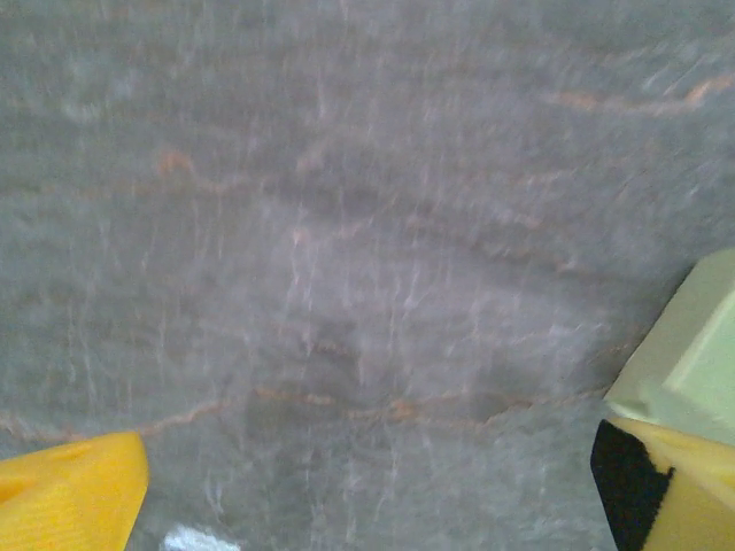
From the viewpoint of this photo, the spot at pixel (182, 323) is 23.3 centimeters away.
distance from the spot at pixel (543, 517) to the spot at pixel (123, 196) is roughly 27.8 centimeters
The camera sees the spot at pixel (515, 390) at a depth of 24.0 centimeters.
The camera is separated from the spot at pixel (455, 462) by 23.2 centimeters.
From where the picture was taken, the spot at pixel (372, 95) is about 26.1 centimeters away.
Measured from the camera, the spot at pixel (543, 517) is 23.1 centimeters away.
